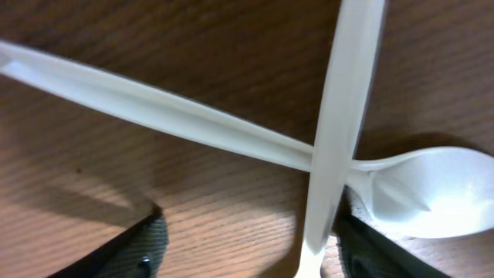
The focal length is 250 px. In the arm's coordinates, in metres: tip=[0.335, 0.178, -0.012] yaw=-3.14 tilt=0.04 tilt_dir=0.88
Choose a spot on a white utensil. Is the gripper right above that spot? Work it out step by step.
White utensil: pixel (424, 188)
Going straight down, the gripper lands at: (246, 226)
Gap right in the image ≈ 0.058 m
Gap up in the image ≈ 0.023 m
Image right, in the arm's axes = (cos(yaw), sin(yaw)) = (cos(-3.14), sin(-3.14)) = (-1.000, -0.002)
Image up, in the arm's axes = (-sin(yaw), cos(yaw)) = (0.002, -1.000)
Move = gap right × image right + gap up × image up = 0.058 × (-1.000, -0.002) + 0.023 × (0.002, -1.000) = (-0.058, -0.023) m
Target = tip + move = (0.335, 0.178) + (-0.058, -0.023) = (0.277, 0.155) m
Length of the move = √((-0.058)² + (-0.023)²) = 0.062 m
Lined up (within 0.02 m)? 0.062 ≥ 0.02, so no
